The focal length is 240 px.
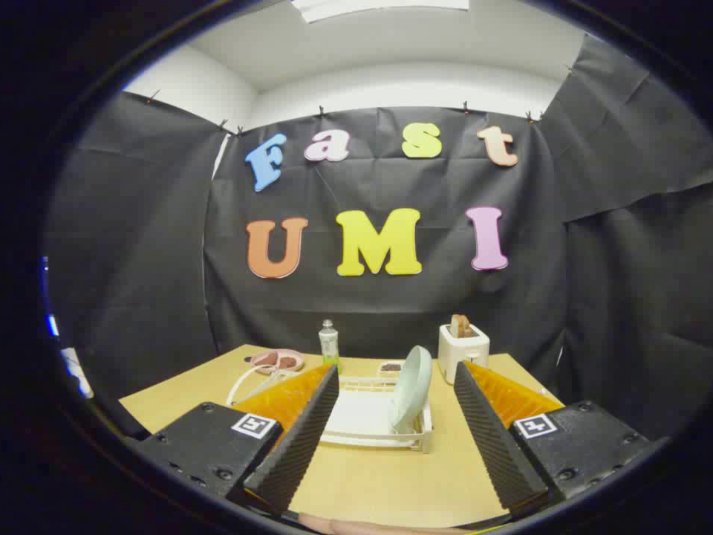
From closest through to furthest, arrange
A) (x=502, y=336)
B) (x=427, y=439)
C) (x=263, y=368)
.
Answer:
(x=427, y=439) → (x=263, y=368) → (x=502, y=336)

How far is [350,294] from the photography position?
96.9cm

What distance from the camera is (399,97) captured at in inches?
38.05

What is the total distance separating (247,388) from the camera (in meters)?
0.59

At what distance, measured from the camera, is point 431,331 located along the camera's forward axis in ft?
2.95

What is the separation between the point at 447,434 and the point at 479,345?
30.4 centimetres

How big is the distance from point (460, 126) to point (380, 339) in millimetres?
1217

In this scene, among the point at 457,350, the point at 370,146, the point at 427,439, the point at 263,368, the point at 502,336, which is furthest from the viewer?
the point at 370,146

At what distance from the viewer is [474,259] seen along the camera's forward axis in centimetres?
88.0

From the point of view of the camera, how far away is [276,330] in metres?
1.02

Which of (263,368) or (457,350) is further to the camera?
(263,368)

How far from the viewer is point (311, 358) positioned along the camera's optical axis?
86.3 centimetres

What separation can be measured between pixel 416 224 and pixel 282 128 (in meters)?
1.00

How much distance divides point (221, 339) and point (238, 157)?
1151 millimetres

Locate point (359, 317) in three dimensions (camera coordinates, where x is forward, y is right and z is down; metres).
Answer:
(0.953, 0.010, 0.232)

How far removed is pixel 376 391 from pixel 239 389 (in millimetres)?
419

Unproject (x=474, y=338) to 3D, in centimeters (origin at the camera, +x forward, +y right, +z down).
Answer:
(58.7, 32.4, 23.1)

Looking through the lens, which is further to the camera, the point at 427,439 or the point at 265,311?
the point at 265,311

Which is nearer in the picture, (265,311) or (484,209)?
(484,209)

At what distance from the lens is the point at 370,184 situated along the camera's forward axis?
3.202 feet

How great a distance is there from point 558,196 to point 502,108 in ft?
2.22

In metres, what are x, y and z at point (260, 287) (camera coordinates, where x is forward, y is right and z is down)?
(1.040, -0.449, 0.103)

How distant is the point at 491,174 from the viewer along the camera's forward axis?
34.38 inches
